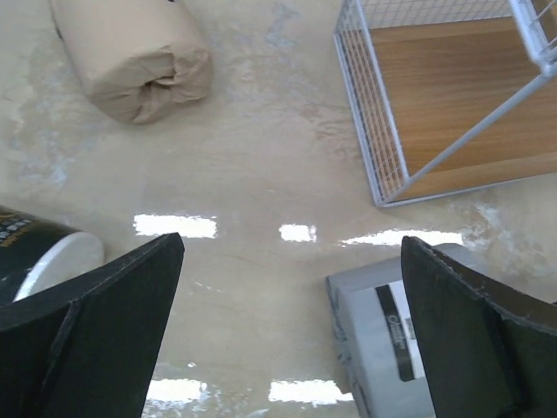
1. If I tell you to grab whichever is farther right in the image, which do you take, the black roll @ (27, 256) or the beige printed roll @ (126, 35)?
The beige printed roll
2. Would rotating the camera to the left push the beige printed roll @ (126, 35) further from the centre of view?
No
